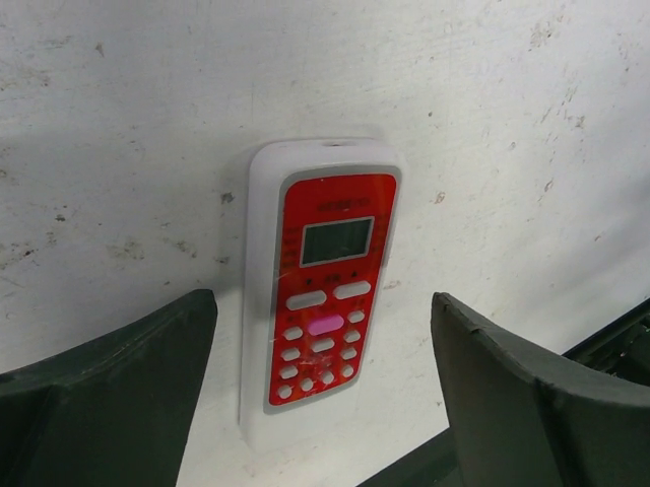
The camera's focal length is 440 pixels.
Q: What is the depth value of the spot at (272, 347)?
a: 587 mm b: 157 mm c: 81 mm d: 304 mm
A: b
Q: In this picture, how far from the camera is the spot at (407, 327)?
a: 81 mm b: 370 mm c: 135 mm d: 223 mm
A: d
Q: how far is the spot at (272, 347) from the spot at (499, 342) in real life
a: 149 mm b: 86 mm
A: b
